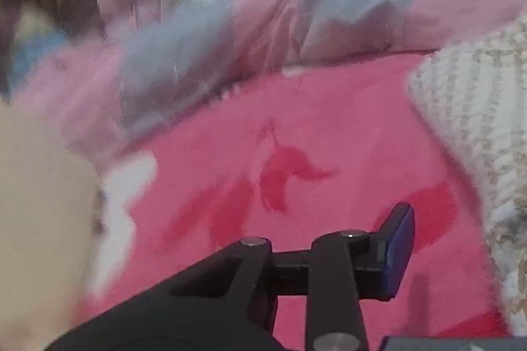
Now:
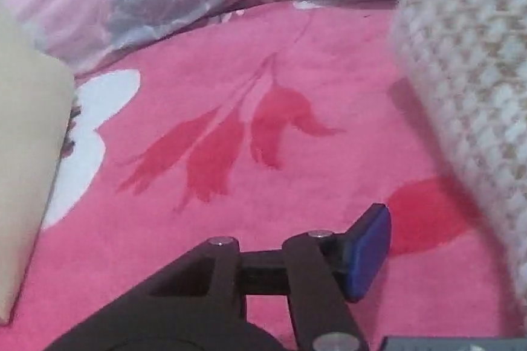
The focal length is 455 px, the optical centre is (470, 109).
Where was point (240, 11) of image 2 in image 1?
[236, 87]
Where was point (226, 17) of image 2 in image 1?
[225, 94]
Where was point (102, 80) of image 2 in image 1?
[122, 166]
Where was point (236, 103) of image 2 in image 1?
[243, 166]
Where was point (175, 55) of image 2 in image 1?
[184, 135]
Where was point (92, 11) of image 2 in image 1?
[103, 109]
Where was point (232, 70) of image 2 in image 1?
[237, 139]
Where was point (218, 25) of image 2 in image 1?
[219, 102]
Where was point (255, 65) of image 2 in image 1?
[256, 132]
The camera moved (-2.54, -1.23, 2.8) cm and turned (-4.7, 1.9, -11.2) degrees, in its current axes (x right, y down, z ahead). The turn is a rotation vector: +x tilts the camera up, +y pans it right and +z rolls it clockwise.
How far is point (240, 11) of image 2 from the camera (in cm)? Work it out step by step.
Match in image 1: (236, 87)
Lens distortion: too large to triangulate
Depth ≈ 40.8 cm
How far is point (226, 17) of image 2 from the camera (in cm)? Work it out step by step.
Match in image 1: (225, 94)
Lens distortion: too large to triangulate
Depth ≈ 39.7 cm
